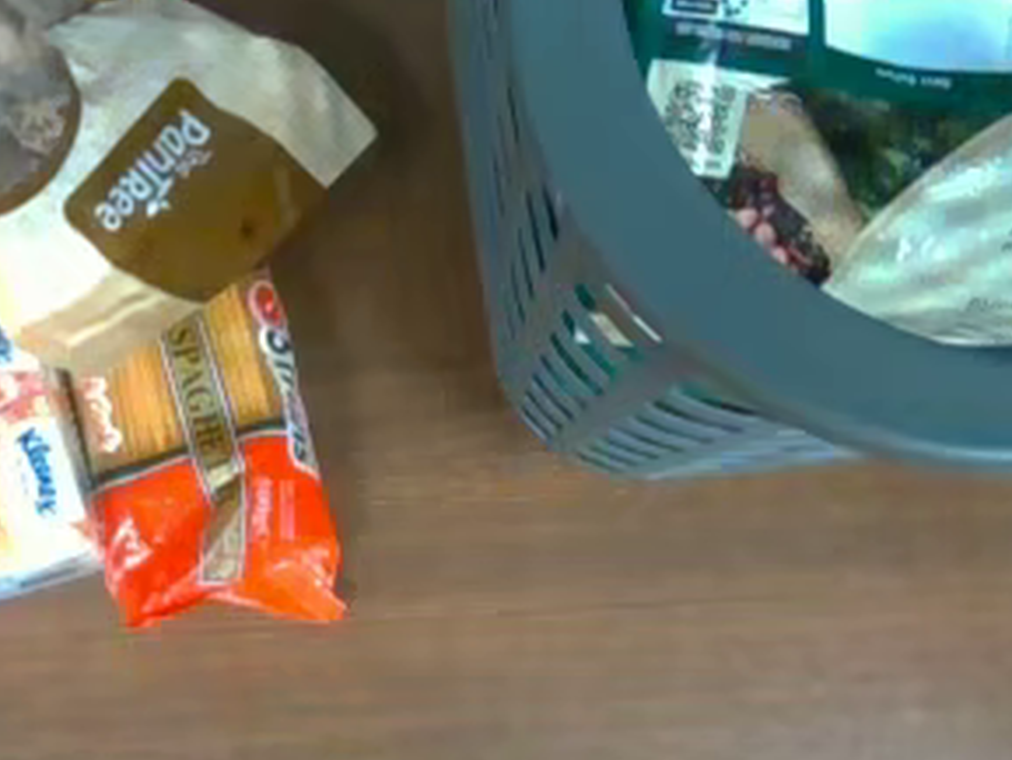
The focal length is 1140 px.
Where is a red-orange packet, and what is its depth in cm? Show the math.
Pixel: (211, 506)
Endpoints: (93, 494), (311, 442)
Size in pixels = √((311 − 93)² + (494 − 442)²) = 224 px
Physical size ≈ 7.6 cm
Distance from the camera = focal length × physical size / size in pixels = 1140 × 7.6 / 224 = 38.7 cm
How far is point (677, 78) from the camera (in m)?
0.341
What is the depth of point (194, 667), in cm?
41.7
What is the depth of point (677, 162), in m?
0.161
